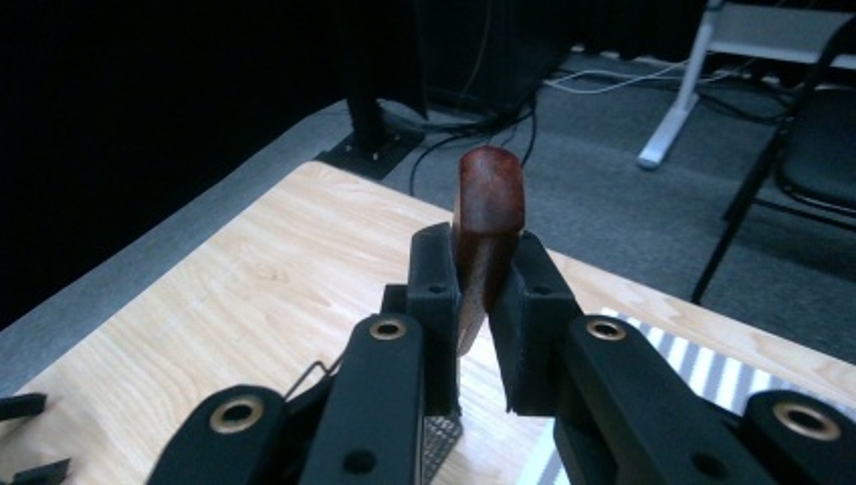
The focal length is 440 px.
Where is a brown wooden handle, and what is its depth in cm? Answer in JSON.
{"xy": [489, 205], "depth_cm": 7.8}
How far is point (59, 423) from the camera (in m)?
0.452
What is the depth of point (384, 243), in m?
0.569
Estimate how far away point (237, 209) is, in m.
1.530
